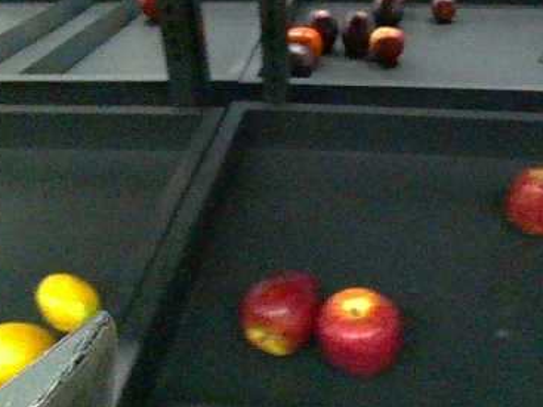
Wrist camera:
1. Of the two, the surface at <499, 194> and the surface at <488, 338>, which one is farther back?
the surface at <499, 194>
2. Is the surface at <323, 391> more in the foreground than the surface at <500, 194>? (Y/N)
Y
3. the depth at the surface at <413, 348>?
62.0cm
